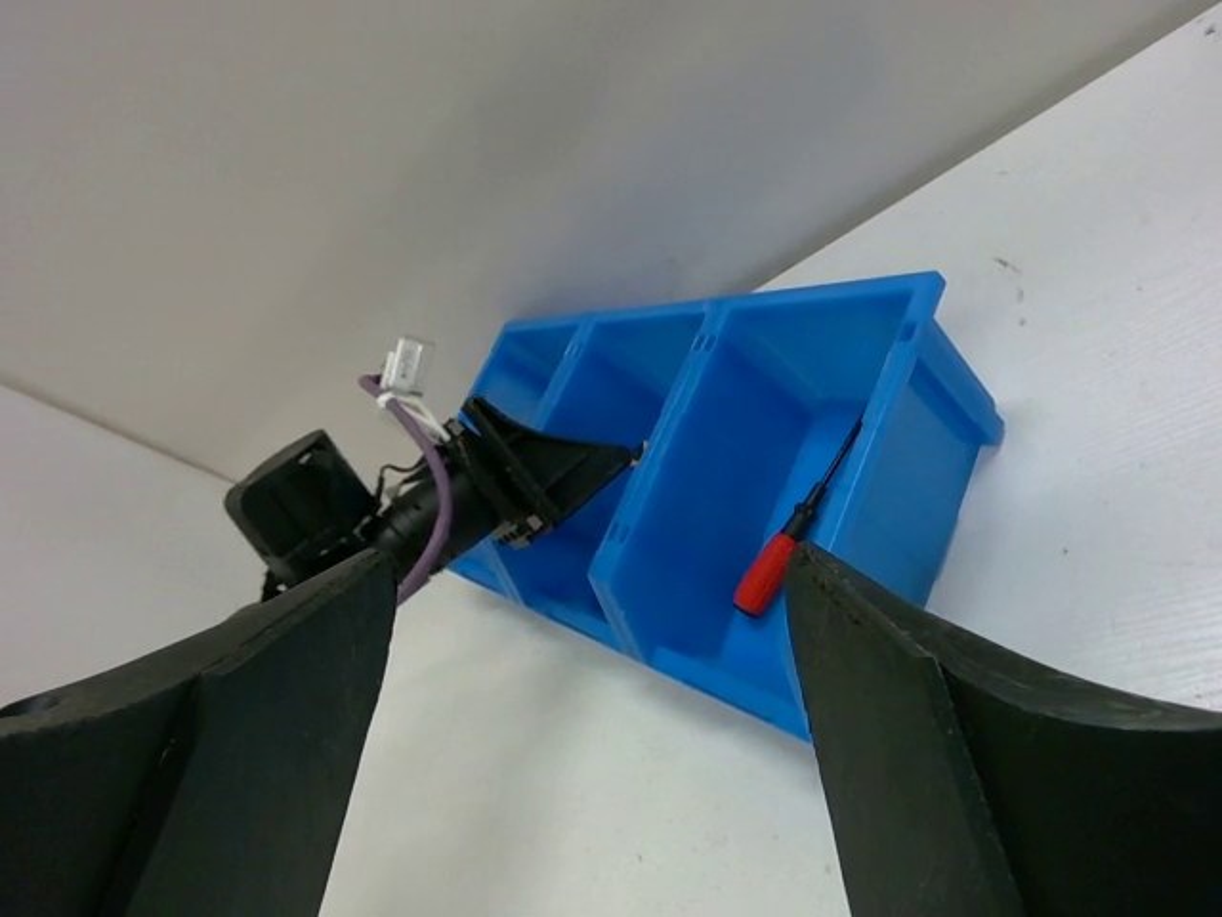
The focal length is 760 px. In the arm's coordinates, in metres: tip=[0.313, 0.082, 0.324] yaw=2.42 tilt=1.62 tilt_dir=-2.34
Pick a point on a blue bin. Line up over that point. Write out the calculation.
Blue bin: pixel (745, 390)
Going straight down, the gripper lands at: (1117, 876)
Error right in the picture ≈ -0.074 m
Error up in the picture ≈ 0.285 m
Picture right, in the arm's axes = (cos(yaw), sin(yaw)) = (cos(2.42), sin(2.42)) = (-0.751, 0.661)
Picture up, in the arm's axes = (-sin(yaw), cos(yaw)) = (-0.661, -0.751)
Move = error right · picture right + error up · picture up = -0.074 · (-0.751, 0.661) + 0.285 · (-0.661, -0.751) = (-0.133, -0.263) m
New position = tip + move = (0.313, 0.082) + (-0.133, -0.263) = (0.180, -0.181) m
Distance to move = √((-0.133)² + (-0.263)²) = 0.295 m
Lined up already (within 0.02 m)? 0.295 ≥ 0.02, so no
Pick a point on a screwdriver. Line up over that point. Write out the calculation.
Screwdriver: pixel (757, 591)
Going straight down, the gripper lands at: (1117, 876)
Error right in the picture ≈ -0.124 m
Error up in the picture ≈ 0.180 m
Picture right, in the arm's axes = (cos(yaw), sin(yaw)) = (cos(2.42), sin(2.42)) = (-0.751, 0.661)
Picture up, in the arm's axes = (-sin(yaw), cos(yaw)) = (-0.661, -0.751)
Move = error right · picture right + error up · picture up = -0.124 · (-0.751, 0.661) + 0.180 · (-0.661, -0.751) = (-0.026, -0.217) m
New position = tip + move = (0.313, 0.082) + (-0.026, -0.217) = (0.287, -0.135) m
Distance to move = √((-0.026)² + (-0.217)²) = 0.219 m
Lined up already (within 0.02 m)? 0.219 ≥ 0.02, so no
